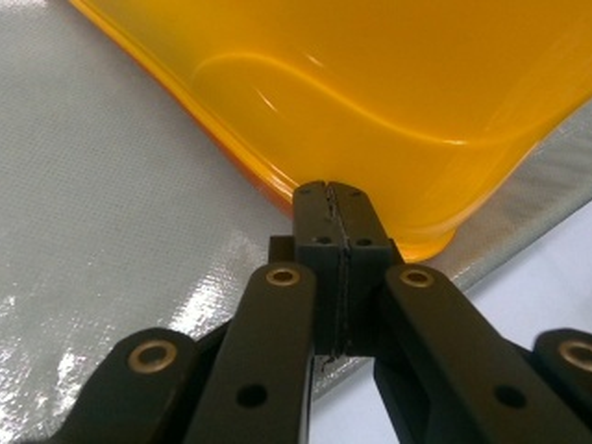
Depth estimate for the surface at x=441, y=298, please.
3 in
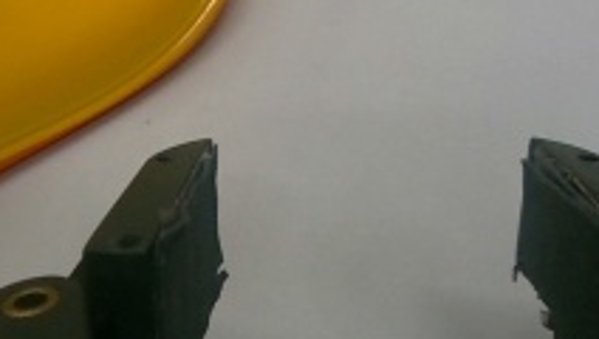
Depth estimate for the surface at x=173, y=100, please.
7 in
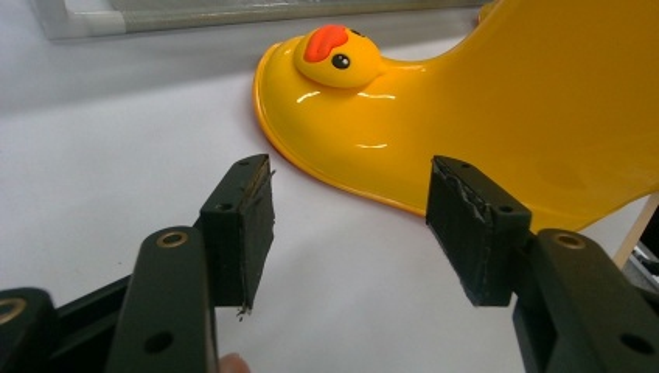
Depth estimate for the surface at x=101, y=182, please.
6 in
